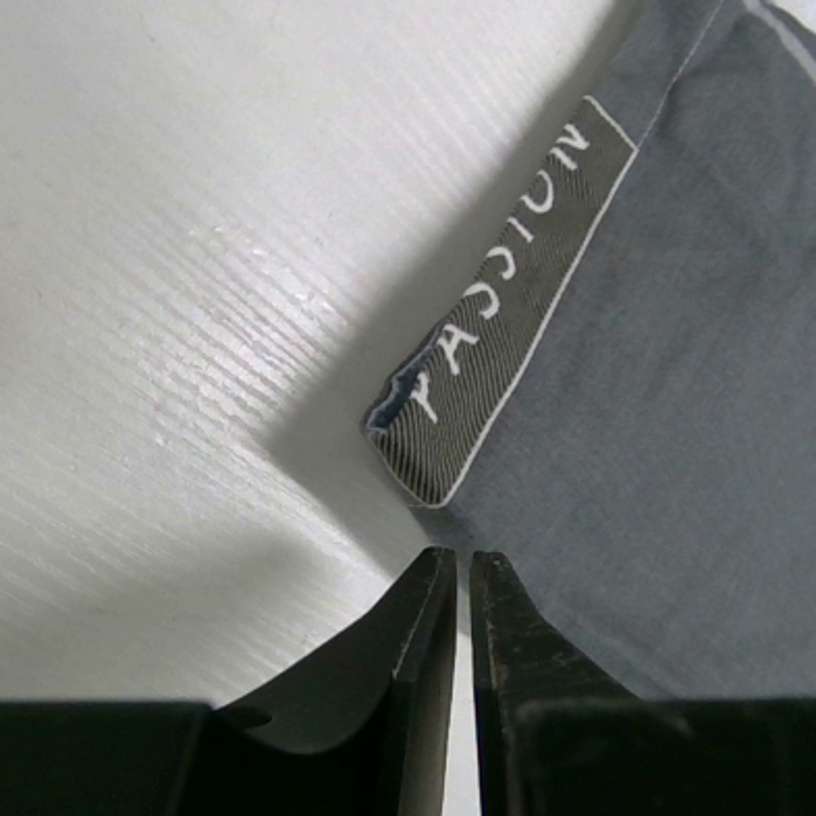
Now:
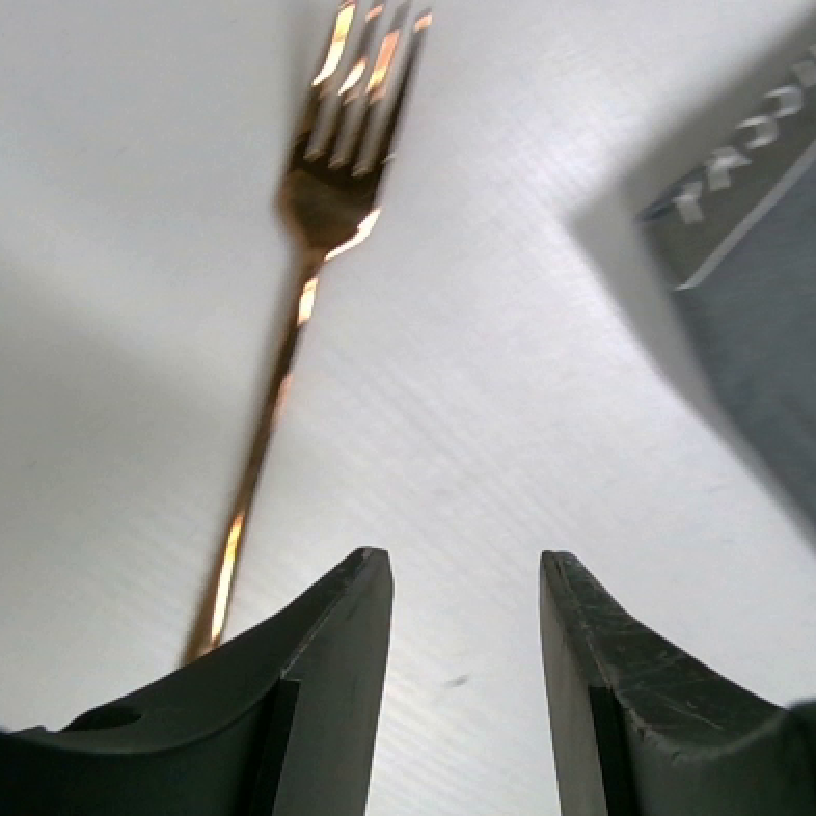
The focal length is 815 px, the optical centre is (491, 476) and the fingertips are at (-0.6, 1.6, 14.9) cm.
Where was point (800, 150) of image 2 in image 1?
[539, 315]
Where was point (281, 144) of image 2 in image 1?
out of view
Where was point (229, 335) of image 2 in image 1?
out of view
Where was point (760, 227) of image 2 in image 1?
[511, 411]
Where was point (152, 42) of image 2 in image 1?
out of view
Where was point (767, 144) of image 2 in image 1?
[497, 314]
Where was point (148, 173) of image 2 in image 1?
out of view
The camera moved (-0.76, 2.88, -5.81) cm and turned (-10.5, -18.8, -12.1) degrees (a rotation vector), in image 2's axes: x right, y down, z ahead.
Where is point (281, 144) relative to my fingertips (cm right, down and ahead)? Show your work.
Same point in image 1: out of view, so can't triangulate
Depth ~ 19.4 cm
Right of the camera = (x - centre x) * depth / focal length = (281 - 491) * 19.4 / 815 = -5.0 cm
Down from the camera = (y - centre y) * depth / focal length = (144 - 476) * 19.4 / 815 = -7.9 cm
From the fingertips = (right, down, depth) - fingertips = (-5.0, -7.9, 19.4) - (-0.6, 1.6, 14.9) = (-4.4, -9.5, 4.5) cm
Between the fingers? no
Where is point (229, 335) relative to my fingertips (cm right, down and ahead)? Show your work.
Same point in image 1: out of view, so can't triangulate
Depth ~ 20.5 cm
Right of the camera = (x - centre x) * depth / focal length = (229 - 491) * 20.5 / 815 = -6.6 cm
Down from the camera = (y - centre y) * depth / focal length = (335 - 476) * 20.5 / 815 = -3.5 cm
From the fingertips = (right, down, depth) - fingertips = (-6.6, -3.5, 20.5) - (-0.6, 1.6, 14.9) = (-6.0, -5.1, 5.6) cm
Between the fingers? no
